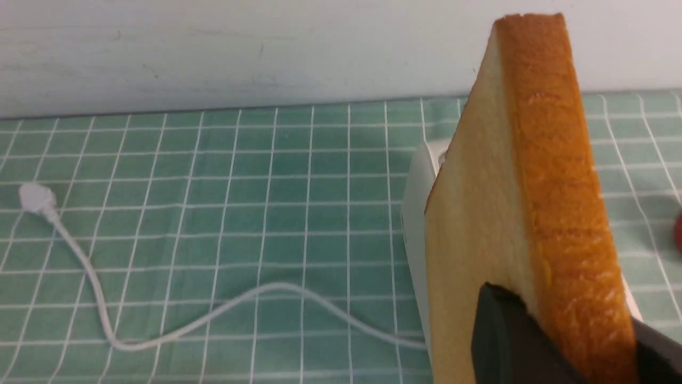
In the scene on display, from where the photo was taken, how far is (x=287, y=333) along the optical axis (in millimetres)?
469

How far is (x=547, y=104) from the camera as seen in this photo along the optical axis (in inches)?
4.02

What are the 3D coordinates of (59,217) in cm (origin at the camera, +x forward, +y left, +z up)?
(52.8, 31.0, -2.1)

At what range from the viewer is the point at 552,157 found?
3.81 inches

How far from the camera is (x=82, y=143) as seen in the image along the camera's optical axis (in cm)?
57.9

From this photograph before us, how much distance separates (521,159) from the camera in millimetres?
97

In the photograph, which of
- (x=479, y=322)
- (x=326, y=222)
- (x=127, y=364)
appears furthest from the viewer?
(x=326, y=222)

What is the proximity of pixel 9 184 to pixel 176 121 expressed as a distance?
19.6cm

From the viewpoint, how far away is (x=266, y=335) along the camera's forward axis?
46.7 centimetres

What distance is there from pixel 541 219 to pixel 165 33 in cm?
53.9

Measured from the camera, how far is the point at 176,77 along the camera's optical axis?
1.967 ft

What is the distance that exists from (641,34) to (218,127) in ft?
1.65

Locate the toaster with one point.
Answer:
[416,213]

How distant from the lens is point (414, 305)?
1.595 feet

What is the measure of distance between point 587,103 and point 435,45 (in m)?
0.23

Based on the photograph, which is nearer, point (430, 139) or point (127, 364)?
point (127, 364)

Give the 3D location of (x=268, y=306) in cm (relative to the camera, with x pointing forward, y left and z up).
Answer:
(48.1, 7.6, -10.8)

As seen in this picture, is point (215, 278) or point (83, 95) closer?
point (215, 278)
